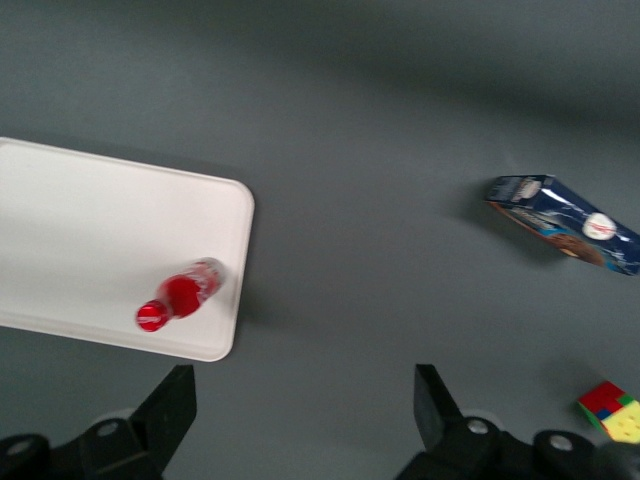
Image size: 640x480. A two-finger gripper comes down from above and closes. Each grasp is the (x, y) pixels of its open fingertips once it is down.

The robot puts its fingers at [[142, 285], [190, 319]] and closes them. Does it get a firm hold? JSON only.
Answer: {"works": true}

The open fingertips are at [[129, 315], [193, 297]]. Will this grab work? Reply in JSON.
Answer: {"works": true}

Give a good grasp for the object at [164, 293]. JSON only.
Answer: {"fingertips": [[154, 284], [185, 321]]}

